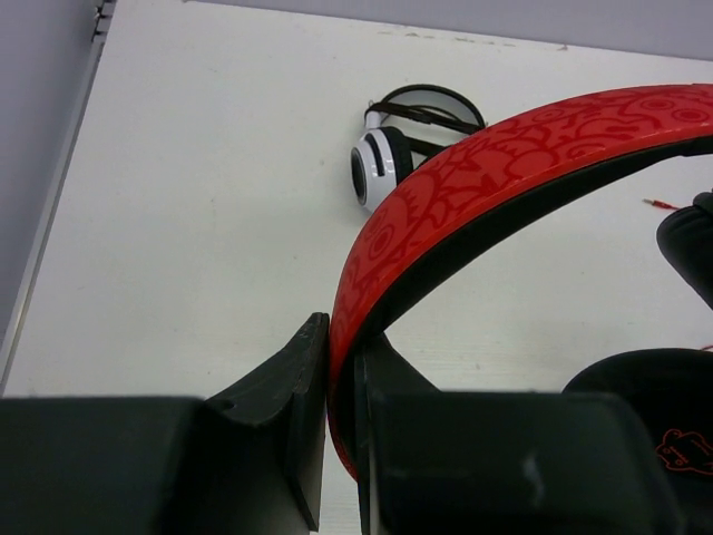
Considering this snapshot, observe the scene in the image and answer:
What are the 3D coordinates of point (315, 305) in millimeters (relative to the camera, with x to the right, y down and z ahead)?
(-50, 37, 497)

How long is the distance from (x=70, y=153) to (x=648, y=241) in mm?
738

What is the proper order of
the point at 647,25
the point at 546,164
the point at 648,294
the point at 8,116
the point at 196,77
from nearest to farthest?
the point at 546,164 < the point at 8,116 < the point at 648,294 < the point at 196,77 < the point at 647,25

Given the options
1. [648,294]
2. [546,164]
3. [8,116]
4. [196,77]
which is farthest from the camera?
[196,77]

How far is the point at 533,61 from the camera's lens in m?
0.630

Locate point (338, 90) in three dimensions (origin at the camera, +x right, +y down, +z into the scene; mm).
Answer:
(-29, -246, 585)

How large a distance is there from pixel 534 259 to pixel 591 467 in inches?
21.43

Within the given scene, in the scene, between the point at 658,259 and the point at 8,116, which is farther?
the point at 658,259

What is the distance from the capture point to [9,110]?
0.480 m

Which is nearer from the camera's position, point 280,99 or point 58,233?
point 58,233

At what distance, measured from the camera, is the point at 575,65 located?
24.96 inches

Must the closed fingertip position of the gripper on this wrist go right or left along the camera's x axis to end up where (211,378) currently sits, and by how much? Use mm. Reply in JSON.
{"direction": "left", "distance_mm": 153}

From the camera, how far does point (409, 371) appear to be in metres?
0.093

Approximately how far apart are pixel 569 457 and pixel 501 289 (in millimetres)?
514

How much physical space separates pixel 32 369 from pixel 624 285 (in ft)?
2.238

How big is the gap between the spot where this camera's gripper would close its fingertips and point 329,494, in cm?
36.0

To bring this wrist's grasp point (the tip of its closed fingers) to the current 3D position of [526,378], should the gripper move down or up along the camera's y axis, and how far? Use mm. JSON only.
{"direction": "down", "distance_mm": 103}

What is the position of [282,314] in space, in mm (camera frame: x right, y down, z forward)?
(-87, 47, 490)

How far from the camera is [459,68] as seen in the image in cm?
61.5

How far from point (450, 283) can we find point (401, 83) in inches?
11.44

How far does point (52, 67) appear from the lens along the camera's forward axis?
54.3 centimetres

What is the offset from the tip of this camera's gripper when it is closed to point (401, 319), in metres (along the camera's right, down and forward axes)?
(0.054, 0.037, 0.351)

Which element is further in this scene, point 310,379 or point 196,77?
point 196,77

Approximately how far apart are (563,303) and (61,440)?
559 millimetres

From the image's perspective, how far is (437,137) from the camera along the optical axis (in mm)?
533

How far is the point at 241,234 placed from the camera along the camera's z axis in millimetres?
514

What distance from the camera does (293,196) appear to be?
0.534 metres
